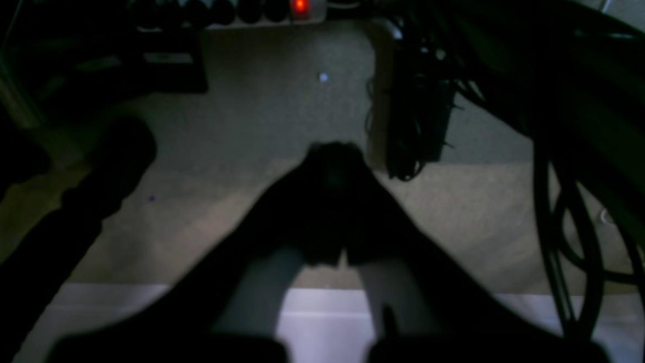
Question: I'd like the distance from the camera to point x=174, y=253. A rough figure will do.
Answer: approx. 1.07 metres

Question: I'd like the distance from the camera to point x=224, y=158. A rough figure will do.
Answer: approx. 0.82 metres

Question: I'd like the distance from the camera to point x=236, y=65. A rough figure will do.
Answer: approx. 0.67 metres

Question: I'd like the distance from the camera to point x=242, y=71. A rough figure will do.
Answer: approx. 0.68 metres

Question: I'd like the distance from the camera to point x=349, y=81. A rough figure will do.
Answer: approx. 0.68 metres

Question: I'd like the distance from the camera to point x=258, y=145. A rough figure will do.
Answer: approx. 0.79 metres

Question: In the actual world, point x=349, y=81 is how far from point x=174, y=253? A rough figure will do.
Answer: approx. 0.86 metres

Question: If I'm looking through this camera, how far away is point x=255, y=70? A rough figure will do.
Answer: approx. 0.67 metres

